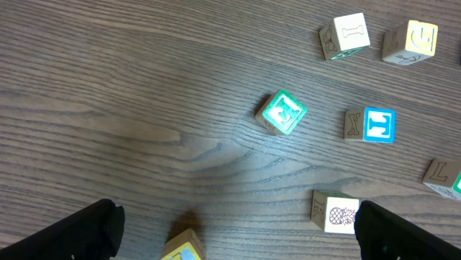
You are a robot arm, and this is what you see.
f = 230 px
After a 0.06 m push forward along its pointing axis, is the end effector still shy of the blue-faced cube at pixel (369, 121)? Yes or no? Yes.
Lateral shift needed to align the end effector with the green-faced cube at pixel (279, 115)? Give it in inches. right: 1.6
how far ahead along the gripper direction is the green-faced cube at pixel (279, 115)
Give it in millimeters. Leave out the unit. 116
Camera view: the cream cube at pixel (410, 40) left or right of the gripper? right
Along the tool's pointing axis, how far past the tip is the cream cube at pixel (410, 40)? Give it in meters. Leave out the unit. 0.160
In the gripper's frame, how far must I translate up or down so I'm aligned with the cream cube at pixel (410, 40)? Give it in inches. up: 2.1
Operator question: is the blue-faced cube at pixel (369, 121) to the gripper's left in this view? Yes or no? No.
